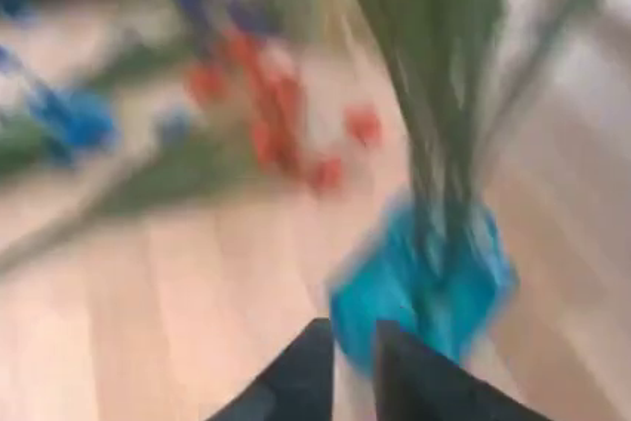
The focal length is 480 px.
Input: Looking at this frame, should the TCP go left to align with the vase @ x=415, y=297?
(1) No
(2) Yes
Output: 1
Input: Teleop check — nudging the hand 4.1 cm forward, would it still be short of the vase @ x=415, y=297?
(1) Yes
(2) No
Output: 1
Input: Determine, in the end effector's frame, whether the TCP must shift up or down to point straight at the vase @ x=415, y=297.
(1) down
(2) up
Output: 1
